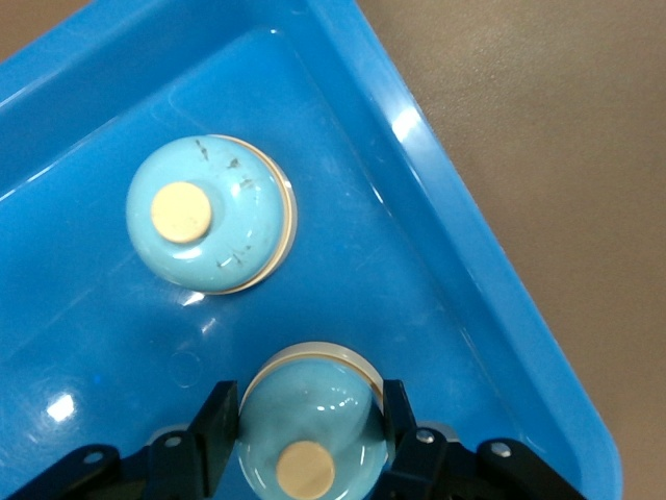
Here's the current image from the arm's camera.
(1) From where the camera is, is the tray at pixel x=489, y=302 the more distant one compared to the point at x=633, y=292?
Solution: no
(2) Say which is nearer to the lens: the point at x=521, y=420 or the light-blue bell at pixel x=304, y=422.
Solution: the light-blue bell at pixel x=304, y=422
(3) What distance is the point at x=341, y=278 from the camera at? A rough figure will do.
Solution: around 174 mm
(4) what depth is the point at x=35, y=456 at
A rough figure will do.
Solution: around 185 mm
